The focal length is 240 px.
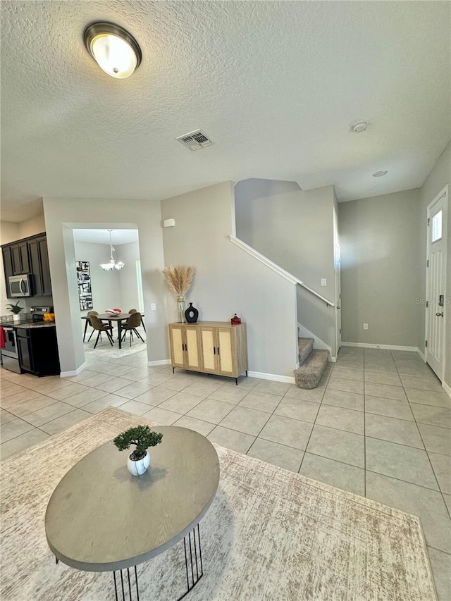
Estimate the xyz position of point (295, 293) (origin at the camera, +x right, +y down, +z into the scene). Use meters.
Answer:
(0.97, -0.10, 3.37)

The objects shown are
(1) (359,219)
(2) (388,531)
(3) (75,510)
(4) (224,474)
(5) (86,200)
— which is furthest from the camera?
(1) (359,219)

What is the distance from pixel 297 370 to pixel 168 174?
3216mm

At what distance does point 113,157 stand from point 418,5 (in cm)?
275

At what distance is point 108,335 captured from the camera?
6.41 meters

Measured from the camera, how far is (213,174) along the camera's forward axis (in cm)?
342

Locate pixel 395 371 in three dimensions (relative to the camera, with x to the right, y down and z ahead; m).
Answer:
(2.58, 1.08, 3.70)

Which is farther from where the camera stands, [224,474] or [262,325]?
[262,325]

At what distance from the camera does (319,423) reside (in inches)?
98.0

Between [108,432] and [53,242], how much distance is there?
329cm

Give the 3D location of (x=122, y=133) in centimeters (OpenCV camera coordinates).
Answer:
(-99, -160, 234)

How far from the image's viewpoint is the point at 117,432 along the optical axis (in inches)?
97.7

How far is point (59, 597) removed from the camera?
3.81ft

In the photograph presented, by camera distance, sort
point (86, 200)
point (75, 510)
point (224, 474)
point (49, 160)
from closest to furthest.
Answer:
point (75, 510)
point (224, 474)
point (49, 160)
point (86, 200)

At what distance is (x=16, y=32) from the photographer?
1.36 metres

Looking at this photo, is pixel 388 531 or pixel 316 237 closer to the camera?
pixel 388 531

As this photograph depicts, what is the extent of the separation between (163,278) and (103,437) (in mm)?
2671

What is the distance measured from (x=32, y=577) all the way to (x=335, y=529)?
5.36 feet

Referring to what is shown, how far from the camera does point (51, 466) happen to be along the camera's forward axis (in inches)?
80.4

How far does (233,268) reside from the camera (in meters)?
3.78

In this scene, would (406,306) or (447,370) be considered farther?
(406,306)

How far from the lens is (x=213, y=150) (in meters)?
2.74

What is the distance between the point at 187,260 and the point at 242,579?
3.71 meters
